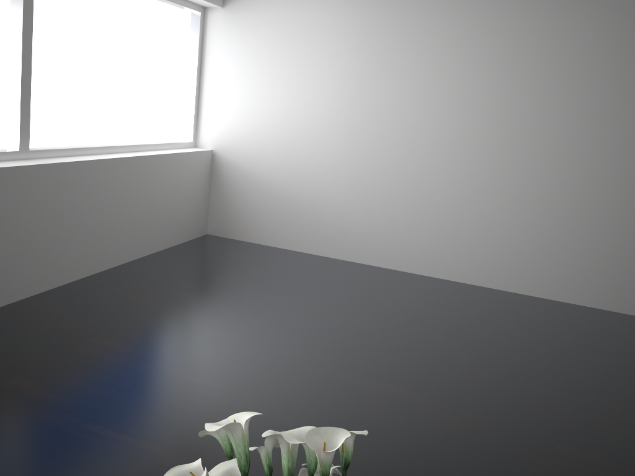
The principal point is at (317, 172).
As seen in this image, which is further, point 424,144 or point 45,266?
point 424,144

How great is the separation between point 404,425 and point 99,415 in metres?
1.35

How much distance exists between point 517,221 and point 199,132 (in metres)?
3.12

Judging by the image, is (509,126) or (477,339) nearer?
(477,339)

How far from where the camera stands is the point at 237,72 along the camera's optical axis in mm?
5321

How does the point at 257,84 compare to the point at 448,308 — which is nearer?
the point at 448,308

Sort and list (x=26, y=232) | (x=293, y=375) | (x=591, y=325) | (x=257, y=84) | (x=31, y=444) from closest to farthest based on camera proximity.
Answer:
(x=31, y=444) < (x=293, y=375) < (x=26, y=232) < (x=591, y=325) < (x=257, y=84)

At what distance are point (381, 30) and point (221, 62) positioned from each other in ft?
5.32

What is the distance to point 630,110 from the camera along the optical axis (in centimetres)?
420

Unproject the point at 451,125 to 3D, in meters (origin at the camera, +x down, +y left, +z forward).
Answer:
(-0.40, -1.14, 4.67)

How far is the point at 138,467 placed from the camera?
2.05m

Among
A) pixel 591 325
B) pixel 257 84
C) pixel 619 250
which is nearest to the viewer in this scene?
pixel 591 325

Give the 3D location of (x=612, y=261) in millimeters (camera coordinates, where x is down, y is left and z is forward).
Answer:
(708, -2339, 4322)

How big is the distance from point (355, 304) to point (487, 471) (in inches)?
71.8

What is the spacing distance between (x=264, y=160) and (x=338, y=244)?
1.08m

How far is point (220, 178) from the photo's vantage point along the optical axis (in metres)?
5.48

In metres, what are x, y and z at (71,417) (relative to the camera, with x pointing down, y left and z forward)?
(1.04, 1.05, 2.32)

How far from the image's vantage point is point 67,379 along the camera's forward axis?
2.61m

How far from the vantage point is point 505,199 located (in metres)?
4.56

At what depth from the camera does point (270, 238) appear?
535 centimetres

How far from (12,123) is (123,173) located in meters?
0.90

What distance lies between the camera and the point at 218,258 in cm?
480

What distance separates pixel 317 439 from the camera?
3.42ft
